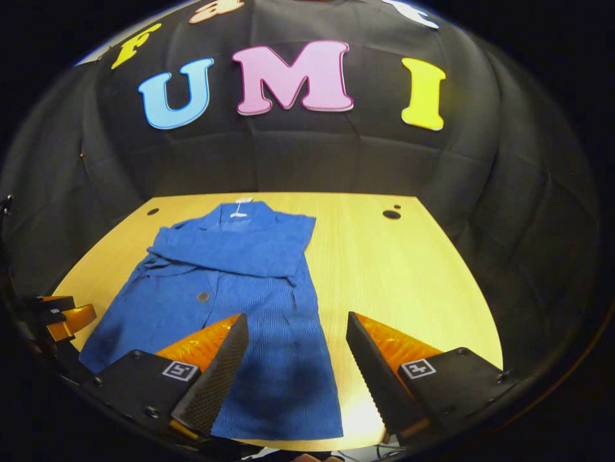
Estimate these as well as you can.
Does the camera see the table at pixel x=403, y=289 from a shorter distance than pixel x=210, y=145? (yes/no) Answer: Yes.
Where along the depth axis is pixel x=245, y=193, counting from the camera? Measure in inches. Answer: About 28.8 in.
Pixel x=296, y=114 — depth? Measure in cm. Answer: That's 52.0 cm.
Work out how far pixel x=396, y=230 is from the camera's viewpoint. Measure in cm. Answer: That's 51.1 cm.
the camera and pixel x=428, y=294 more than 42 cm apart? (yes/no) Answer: No.
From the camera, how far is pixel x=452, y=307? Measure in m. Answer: Its depth is about 0.281 m.
